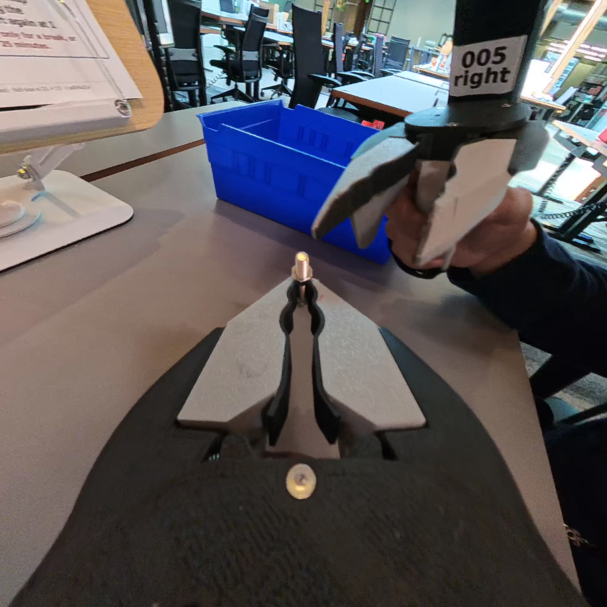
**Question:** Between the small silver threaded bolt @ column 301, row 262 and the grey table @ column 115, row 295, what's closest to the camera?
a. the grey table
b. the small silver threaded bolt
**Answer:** b

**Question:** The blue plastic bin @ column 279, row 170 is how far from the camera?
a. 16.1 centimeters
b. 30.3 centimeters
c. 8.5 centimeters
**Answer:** b

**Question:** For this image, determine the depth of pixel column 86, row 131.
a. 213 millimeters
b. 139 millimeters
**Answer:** a

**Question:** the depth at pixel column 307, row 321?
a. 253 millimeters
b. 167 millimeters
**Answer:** a

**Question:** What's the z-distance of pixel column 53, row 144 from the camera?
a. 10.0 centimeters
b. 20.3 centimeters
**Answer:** b

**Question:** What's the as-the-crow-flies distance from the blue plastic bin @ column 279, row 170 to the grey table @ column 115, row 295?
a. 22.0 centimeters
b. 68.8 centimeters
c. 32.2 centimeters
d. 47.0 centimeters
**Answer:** a

